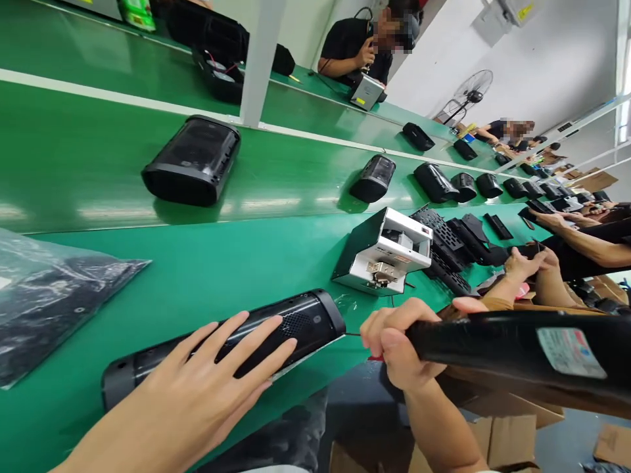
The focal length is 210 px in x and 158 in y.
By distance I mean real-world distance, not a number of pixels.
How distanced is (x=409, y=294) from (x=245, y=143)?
67.7 centimetres

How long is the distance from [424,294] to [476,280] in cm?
33.6

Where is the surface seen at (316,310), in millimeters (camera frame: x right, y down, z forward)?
(3, 134, 287)

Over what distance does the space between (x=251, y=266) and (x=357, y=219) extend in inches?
12.61

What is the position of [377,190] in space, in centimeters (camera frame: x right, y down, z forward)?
(17.9, -17.7, 57.3)

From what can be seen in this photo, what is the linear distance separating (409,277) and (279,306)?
14.37 inches

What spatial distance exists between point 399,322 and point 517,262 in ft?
2.270

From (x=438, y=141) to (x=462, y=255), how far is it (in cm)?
185.3

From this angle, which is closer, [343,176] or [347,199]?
[347,199]

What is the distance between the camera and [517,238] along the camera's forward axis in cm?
100.4

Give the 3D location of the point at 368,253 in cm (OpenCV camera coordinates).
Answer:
(10.2, 4.4, 38.6)

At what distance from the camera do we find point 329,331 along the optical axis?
0.917ft

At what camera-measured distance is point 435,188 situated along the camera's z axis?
819 millimetres

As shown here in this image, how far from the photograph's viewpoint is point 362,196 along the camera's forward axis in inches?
23.70

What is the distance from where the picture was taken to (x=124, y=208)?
0.398 metres

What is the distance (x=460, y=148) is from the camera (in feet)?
4.919

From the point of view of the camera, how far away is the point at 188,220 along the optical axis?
43.4 centimetres

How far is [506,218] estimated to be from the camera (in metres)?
1.055

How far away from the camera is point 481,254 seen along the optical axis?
0.587 m
